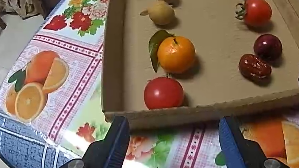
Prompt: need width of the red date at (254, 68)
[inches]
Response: 0.8 inches

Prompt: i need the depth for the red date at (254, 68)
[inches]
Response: 7.5 inches

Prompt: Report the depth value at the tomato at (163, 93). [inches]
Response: 6.7 inches

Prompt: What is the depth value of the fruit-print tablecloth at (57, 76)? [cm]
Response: 22.2 centimetres

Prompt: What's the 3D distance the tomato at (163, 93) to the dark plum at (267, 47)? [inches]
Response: 4.2 inches

